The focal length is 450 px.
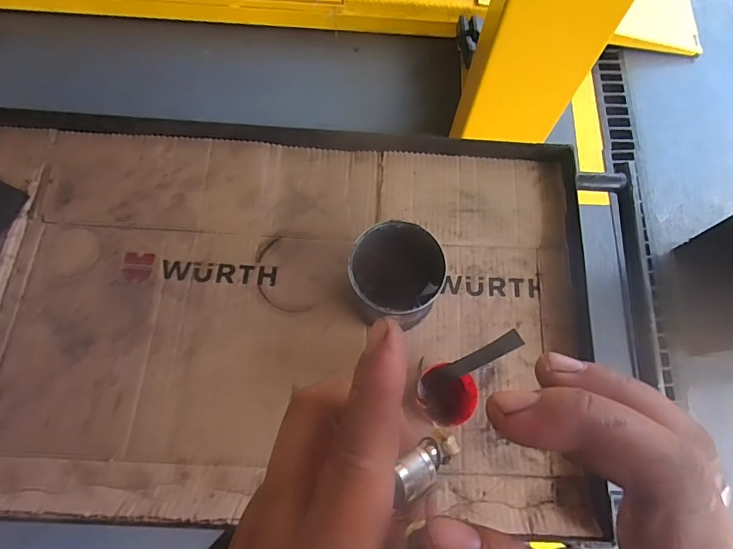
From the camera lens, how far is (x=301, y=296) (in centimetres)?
54.8

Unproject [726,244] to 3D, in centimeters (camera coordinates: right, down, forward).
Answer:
(99.7, -8.4, 118.6)

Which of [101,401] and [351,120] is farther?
[351,120]

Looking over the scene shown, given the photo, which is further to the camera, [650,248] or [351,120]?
[351,120]

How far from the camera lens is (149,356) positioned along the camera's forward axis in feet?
1.743

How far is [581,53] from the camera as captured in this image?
0.921 metres

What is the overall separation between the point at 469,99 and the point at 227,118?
1100mm

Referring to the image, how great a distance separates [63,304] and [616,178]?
0.699 m

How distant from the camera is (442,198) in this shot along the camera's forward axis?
1.891 feet

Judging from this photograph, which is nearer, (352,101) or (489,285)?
(489,285)

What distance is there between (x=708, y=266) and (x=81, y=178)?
150.2 cm

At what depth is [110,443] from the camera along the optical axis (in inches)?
19.62

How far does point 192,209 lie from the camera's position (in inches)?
22.85

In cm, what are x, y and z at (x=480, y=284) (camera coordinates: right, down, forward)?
(14.1, 1.2, 54.8)

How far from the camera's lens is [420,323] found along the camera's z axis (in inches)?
20.89

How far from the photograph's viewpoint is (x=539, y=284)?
0.543 metres

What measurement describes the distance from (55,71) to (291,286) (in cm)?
174.6

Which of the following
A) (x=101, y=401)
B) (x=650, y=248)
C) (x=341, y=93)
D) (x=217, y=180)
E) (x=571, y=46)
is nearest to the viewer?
(x=101, y=401)

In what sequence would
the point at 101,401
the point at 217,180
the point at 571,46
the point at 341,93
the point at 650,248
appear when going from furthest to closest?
the point at 341,93, the point at 650,248, the point at 571,46, the point at 217,180, the point at 101,401

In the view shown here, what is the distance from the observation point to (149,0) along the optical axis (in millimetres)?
1513

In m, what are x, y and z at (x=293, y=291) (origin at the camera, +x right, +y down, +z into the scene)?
(-0.087, 0.020, 0.550)

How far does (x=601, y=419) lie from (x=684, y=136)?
66.88 inches

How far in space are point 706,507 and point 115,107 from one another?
2.109 m
